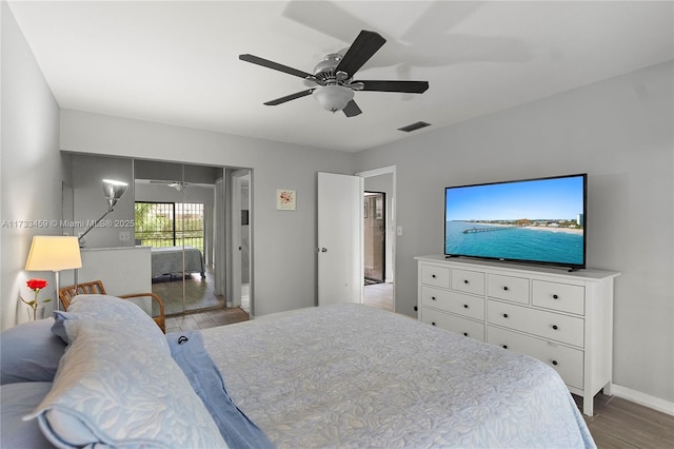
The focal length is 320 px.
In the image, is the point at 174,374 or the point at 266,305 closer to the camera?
the point at 174,374

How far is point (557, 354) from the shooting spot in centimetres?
246

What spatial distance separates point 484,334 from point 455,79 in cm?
223

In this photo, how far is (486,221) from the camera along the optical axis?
127 inches

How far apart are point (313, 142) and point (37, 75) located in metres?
2.99

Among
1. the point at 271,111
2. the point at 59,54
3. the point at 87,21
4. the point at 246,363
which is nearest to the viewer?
the point at 246,363

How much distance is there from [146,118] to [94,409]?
3695 millimetres

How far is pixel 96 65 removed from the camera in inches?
94.4

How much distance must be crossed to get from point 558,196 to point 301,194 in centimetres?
321

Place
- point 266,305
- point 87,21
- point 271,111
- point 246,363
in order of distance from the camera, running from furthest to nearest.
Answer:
point 266,305
point 271,111
point 87,21
point 246,363

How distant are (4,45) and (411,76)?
8.09 feet

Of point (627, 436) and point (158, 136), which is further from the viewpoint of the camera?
point (158, 136)

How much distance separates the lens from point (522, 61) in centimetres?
233

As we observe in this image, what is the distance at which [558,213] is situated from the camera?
267 centimetres

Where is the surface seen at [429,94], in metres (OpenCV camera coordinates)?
(0.83, -1.17, 2.92)

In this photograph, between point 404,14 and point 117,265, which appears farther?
point 117,265

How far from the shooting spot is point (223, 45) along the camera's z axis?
2127 millimetres

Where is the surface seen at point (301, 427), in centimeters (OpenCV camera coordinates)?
(-11, 65, 104)

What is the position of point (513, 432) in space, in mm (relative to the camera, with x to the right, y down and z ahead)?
(616, 727, 1132)

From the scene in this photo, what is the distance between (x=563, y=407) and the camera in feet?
4.56

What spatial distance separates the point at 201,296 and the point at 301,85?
3560 millimetres

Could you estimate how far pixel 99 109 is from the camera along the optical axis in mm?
3307

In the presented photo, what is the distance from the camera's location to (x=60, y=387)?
27.4 inches
